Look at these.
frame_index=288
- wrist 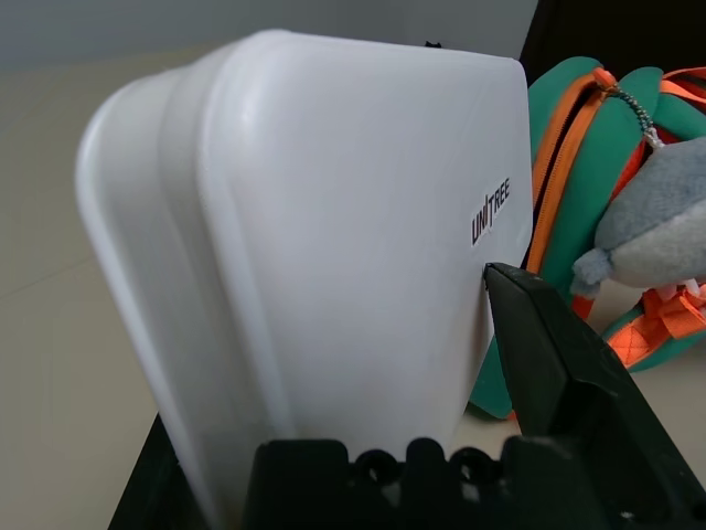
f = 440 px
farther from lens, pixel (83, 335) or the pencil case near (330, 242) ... pixel (83, 335)
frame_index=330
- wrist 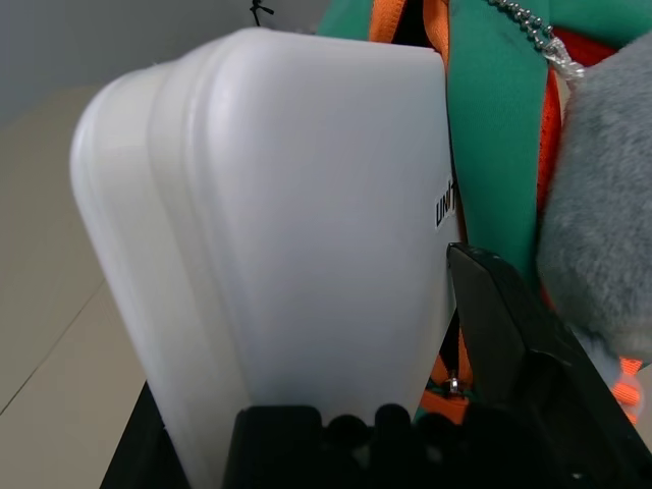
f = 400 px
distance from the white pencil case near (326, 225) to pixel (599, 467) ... 59 millimeters
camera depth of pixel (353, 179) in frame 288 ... 76 millimeters
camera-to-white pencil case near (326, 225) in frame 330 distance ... 77 millimeters
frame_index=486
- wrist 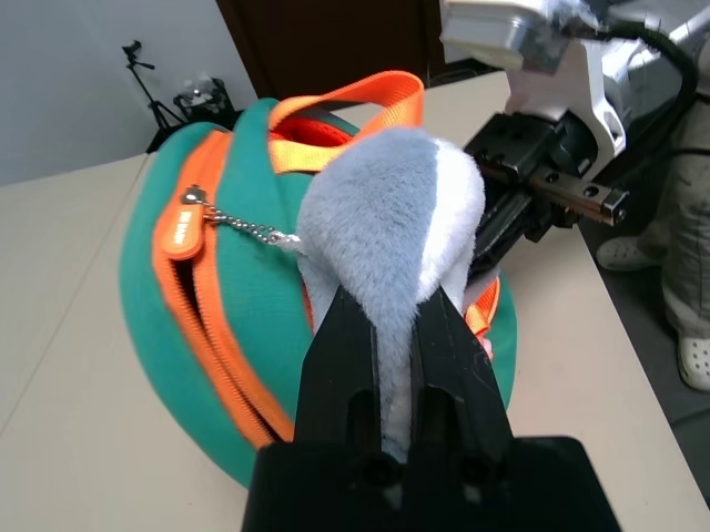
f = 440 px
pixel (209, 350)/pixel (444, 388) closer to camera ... pixel (444, 388)
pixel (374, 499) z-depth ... 57 millimeters
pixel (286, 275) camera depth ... 168 millimeters
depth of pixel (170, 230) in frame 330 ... 63 millimeters
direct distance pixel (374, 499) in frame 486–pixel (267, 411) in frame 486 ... 128 millimeters
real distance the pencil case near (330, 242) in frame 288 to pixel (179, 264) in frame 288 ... 24 millimeters
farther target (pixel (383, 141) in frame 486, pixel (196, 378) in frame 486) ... pixel (196, 378) in frame 486
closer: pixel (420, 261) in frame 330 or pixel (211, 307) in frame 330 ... pixel (211, 307) in frame 330
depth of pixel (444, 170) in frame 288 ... 109 millimeters
